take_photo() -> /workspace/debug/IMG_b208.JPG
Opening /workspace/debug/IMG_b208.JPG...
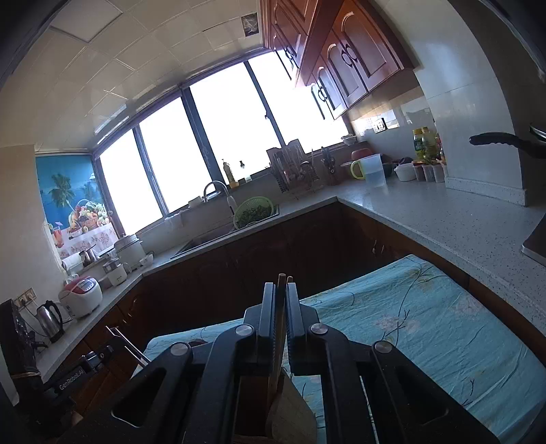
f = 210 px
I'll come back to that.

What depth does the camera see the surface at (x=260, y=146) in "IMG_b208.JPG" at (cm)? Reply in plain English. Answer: The surface at (x=260, y=146) in "IMG_b208.JPG" has a depth from the camera of 165 centimeters.
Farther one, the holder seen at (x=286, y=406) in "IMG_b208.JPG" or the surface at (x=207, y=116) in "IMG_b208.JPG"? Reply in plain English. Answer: When the holder seen at (x=286, y=406) in "IMG_b208.JPG" and the surface at (x=207, y=116) in "IMG_b208.JPG" are compared by camera distance, the farther is the surface at (x=207, y=116) in "IMG_b208.JPG".
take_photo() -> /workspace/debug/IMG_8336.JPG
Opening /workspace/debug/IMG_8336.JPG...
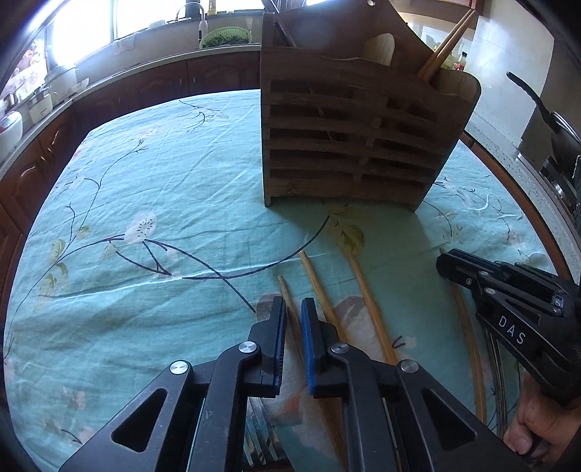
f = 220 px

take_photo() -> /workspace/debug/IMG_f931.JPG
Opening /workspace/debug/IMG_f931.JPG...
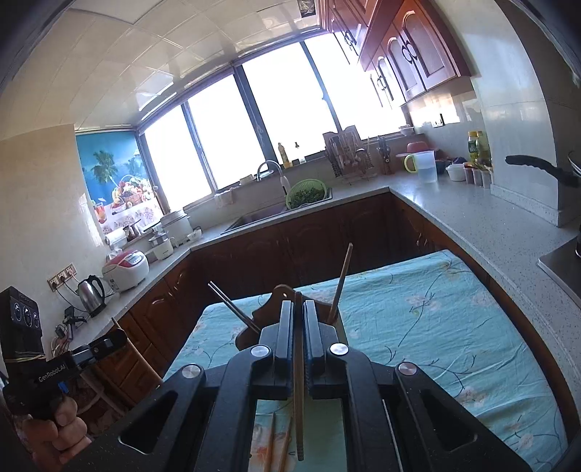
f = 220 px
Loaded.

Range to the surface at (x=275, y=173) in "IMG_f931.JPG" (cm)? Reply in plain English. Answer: The distance between the lens and the surface at (x=275, y=173) in "IMG_f931.JPG" is 171 centimeters.
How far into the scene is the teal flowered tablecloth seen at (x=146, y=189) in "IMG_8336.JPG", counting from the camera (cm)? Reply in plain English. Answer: The distance between the camera and the teal flowered tablecloth seen at (x=146, y=189) in "IMG_8336.JPG" comes out to 18 centimeters.
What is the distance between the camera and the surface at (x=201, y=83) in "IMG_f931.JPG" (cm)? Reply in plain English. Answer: The camera sees the surface at (x=201, y=83) in "IMG_f931.JPG" at a depth of 154 centimeters.
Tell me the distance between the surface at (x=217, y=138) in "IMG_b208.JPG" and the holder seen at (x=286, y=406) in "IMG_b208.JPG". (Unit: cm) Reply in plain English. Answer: The distance of the surface at (x=217, y=138) in "IMG_b208.JPG" from the holder seen at (x=286, y=406) in "IMG_b208.JPG" is about 186 centimeters.
